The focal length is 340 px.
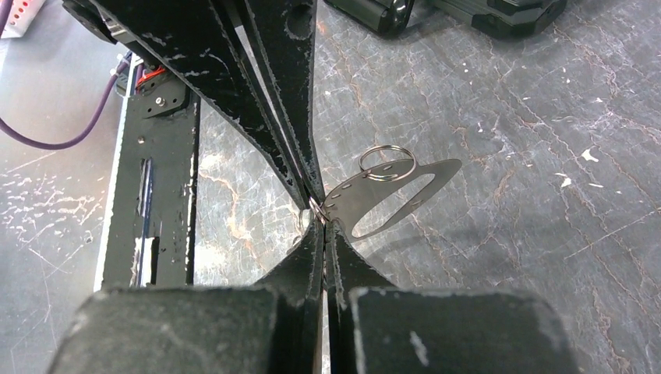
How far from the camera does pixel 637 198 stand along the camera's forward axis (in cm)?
22.3

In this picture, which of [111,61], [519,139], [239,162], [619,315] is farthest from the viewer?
[111,61]

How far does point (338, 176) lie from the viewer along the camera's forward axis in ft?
1.007

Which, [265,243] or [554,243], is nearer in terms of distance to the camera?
[554,243]

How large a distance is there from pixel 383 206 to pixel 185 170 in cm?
23.1

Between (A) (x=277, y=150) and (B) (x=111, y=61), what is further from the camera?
(B) (x=111, y=61)

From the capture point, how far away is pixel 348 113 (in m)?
0.326

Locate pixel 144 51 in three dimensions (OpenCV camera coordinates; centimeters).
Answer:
(-22.3, -16.6, 40.5)

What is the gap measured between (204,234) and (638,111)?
37.6 centimetres

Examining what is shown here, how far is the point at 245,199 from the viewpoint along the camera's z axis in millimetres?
336

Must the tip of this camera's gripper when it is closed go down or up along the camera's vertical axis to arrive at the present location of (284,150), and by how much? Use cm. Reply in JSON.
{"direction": "up", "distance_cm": 2.9}

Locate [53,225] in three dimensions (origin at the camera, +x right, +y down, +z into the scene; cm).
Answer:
(-35.2, 4.8, 42.7)

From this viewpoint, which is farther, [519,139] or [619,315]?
[519,139]

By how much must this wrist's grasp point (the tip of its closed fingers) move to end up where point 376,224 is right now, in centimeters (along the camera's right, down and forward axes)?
(4.1, 1.4, 13.0)

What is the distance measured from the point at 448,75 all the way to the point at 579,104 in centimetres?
10.3

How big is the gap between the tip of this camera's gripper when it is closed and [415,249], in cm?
13.7

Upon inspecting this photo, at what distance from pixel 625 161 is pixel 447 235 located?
5.14 inches

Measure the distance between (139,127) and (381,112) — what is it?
31.0 centimetres

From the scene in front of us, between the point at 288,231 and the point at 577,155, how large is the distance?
23.7 cm

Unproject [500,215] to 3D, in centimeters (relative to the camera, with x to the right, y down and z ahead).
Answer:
(12.8, 2.0, 24.9)

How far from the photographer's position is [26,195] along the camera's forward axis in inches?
18.43

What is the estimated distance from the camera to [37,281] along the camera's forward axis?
0.402 metres

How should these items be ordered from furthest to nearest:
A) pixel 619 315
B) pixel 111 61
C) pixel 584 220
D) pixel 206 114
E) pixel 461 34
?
pixel 111 61 → pixel 206 114 → pixel 461 34 → pixel 584 220 → pixel 619 315

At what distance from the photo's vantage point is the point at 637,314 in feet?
0.671

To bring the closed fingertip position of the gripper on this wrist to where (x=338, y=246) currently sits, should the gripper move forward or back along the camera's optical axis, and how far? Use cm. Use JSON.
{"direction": "back", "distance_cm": 4.0}

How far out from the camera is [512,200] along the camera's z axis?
0.819 ft

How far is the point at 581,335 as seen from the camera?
8.28 inches
